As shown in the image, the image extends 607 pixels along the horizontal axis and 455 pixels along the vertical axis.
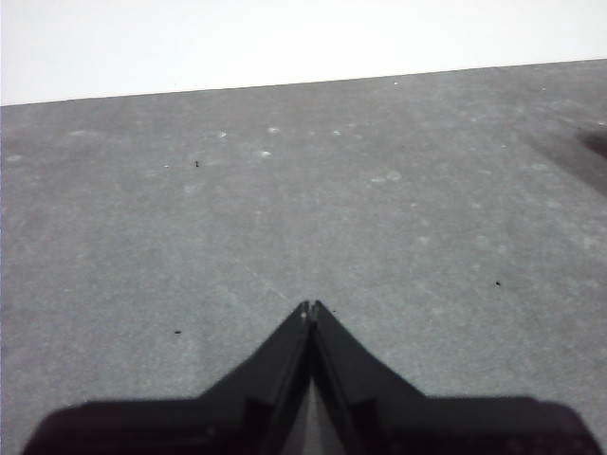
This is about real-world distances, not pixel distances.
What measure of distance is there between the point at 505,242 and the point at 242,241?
21.3 cm

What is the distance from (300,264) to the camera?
0.33 meters

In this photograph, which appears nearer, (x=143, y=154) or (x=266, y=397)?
(x=266, y=397)

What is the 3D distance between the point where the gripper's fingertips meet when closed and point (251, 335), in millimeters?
151

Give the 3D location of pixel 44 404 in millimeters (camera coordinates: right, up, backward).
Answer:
(-146, -97, -236)

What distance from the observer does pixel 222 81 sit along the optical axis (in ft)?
2.31

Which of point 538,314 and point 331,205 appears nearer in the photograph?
point 538,314

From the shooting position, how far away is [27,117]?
0.62 metres

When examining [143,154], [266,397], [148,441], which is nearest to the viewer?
[148,441]

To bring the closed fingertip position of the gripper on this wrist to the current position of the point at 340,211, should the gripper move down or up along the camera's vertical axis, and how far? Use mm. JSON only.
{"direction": "up", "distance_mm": 42}

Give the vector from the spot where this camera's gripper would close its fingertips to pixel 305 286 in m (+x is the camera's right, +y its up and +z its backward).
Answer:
(-0.003, -0.015, -0.175)

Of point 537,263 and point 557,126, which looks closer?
point 537,263

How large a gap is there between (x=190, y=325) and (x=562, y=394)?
22.1 cm

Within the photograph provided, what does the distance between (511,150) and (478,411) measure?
1.606ft

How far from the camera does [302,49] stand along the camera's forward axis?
0.70 metres

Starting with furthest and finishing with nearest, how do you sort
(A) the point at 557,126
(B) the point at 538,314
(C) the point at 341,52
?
(C) the point at 341,52
(A) the point at 557,126
(B) the point at 538,314

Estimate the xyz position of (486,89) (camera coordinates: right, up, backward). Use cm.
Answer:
(27.0, 21.4, -66.6)

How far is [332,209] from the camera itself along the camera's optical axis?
0.39m

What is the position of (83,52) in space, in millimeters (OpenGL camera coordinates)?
(-337, 262, -644)

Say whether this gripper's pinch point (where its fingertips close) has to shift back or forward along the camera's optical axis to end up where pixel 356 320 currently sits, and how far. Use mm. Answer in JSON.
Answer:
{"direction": "forward", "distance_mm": 147}

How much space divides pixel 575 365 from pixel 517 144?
0.32 metres

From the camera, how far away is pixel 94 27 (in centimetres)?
62.7

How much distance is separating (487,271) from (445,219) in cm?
7.1

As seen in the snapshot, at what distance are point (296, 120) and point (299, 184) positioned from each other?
179 millimetres

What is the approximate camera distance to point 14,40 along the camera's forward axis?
2.025ft

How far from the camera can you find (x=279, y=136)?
0.54 m

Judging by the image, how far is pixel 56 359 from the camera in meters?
0.26
